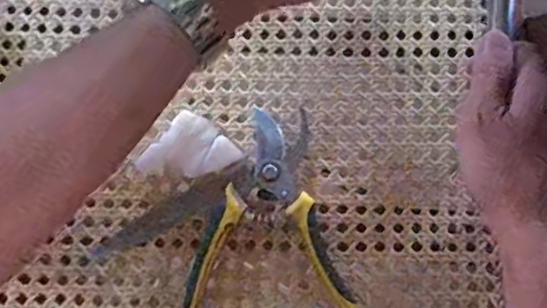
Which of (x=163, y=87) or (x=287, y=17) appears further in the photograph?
(x=287, y=17)

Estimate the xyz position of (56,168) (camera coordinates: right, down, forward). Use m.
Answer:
(-0.114, 0.007, 0.336)

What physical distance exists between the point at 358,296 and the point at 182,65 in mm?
233

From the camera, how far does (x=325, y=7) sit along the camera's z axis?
0.511 m

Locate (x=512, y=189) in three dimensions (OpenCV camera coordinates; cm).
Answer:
(14.1, 2.1, 32.8)

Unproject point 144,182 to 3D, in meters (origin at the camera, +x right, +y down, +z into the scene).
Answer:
(-0.105, 0.023, 0.513)

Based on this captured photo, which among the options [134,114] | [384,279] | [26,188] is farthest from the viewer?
[384,279]

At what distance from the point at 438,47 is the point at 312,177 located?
15.8 centimetres

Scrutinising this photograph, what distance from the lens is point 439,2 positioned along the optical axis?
494mm

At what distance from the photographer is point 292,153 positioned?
0.492 m

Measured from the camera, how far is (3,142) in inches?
12.79

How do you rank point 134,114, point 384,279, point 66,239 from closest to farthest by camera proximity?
point 134,114 → point 384,279 → point 66,239

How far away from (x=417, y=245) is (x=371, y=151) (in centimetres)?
8.7

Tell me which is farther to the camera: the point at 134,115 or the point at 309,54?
the point at 309,54

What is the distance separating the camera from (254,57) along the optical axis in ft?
1.695

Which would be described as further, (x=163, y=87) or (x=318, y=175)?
(x=318, y=175)

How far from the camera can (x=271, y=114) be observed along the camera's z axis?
0.503m

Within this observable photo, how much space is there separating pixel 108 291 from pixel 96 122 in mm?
207

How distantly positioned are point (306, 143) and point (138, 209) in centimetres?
14.9

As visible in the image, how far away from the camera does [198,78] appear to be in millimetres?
521

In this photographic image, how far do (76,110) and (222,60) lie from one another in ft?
0.654

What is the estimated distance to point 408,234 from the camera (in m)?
0.470

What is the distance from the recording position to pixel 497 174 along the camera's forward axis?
0.332 meters
